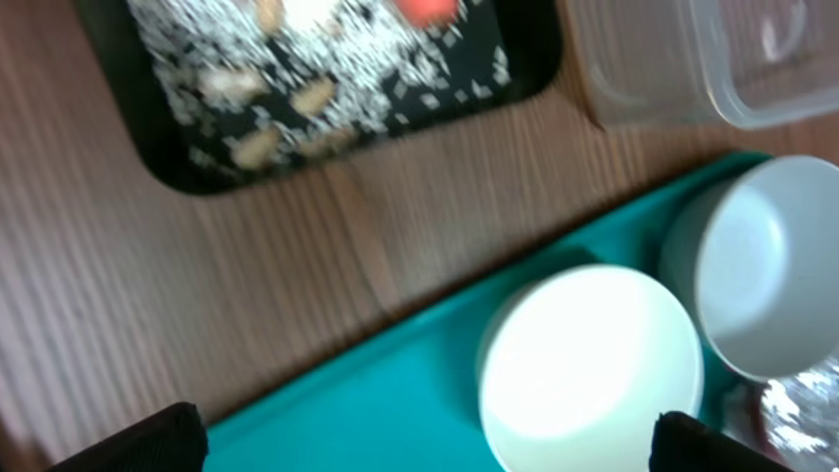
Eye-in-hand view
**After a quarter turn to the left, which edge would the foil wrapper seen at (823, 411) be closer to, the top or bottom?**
Top

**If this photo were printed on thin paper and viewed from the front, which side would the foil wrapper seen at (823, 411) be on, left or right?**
Right

